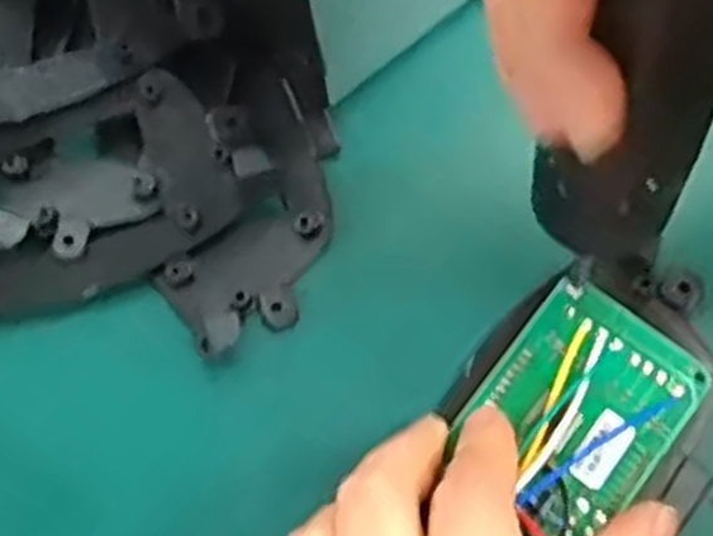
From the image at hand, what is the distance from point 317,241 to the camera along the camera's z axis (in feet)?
0.994

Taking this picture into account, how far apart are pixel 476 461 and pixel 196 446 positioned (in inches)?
3.47

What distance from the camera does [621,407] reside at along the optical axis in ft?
0.914

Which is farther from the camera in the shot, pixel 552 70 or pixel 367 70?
pixel 367 70

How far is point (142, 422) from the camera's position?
0.969ft

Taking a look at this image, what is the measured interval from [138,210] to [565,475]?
14.4cm

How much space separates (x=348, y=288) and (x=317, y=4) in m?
0.090

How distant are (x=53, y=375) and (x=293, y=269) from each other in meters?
0.077

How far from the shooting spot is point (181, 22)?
1.004ft

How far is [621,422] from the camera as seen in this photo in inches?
10.91

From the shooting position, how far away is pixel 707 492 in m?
0.275

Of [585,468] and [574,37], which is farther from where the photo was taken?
[585,468]

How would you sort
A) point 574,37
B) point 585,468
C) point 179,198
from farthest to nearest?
point 179,198 > point 585,468 > point 574,37

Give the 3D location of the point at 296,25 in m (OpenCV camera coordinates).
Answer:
(-0.019, -0.076, 0.312)

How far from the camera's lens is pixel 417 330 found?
29.5 cm

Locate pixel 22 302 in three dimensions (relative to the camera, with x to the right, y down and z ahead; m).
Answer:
(-0.099, 0.010, 0.298)

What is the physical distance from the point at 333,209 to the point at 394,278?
0.093 feet

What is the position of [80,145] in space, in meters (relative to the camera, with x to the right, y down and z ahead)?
(-0.086, -0.038, 0.312)

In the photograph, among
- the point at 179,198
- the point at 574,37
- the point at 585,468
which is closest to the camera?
the point at 574,37

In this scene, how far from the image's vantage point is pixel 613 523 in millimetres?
265

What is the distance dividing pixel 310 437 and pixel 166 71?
0.390ft

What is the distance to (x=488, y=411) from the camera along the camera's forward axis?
10.84 inches

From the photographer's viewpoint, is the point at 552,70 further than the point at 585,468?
No
